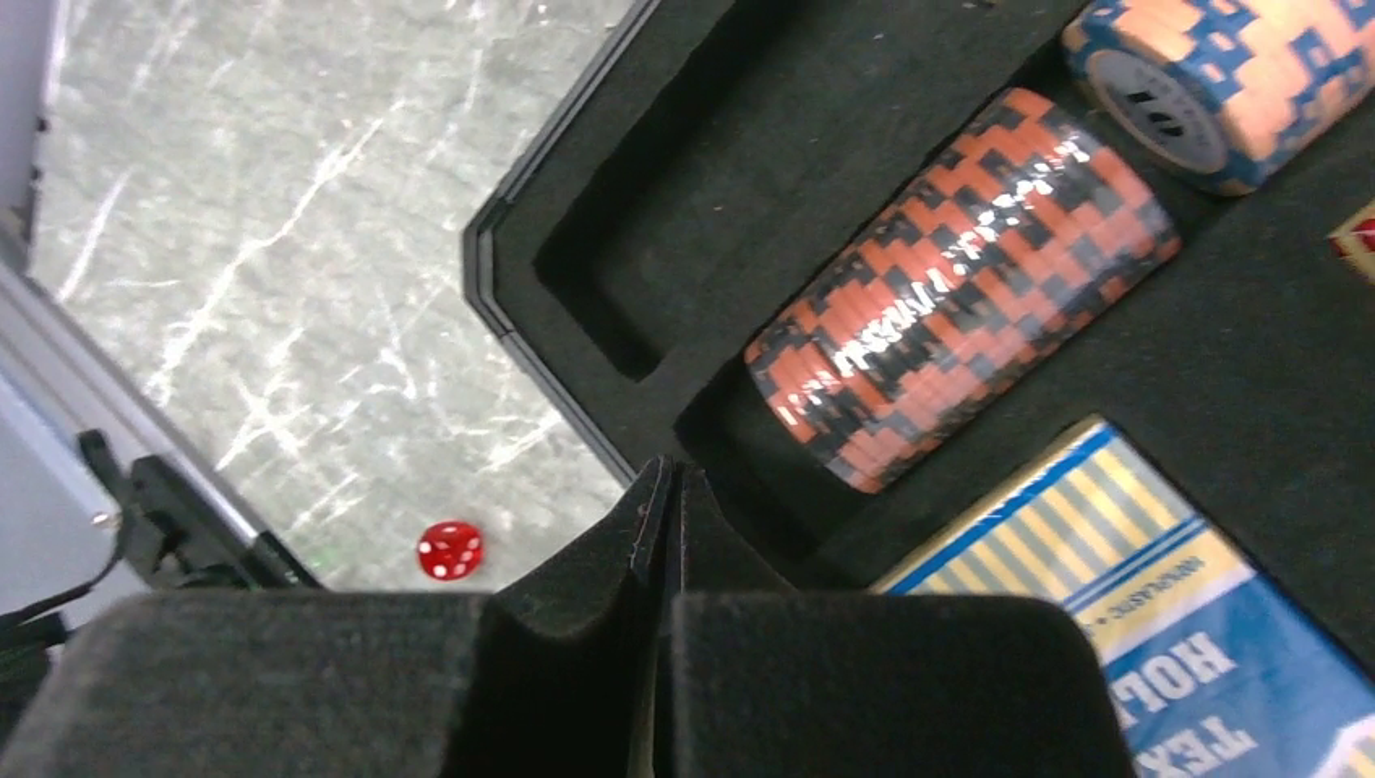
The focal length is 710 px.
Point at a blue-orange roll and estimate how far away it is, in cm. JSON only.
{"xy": [1233, 81], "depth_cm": 9.6}
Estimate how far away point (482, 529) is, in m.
0.275
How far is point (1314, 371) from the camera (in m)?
0.110
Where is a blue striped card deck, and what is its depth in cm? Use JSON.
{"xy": [1119, 600], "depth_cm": 11.8}
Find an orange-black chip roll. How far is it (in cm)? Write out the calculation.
Location: (957, 284)
Opposite edges: (782, 421), (1115, 153)
Span in pixels = sqrt((1115 - 782)**2 + (421 - 153)**2) = 427 px
True span ~ 6.7 cm
Depth = focal length * true span / span in pixels = 710 * 6.7 / 427 = 11.1 cm
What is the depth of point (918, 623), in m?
0.032
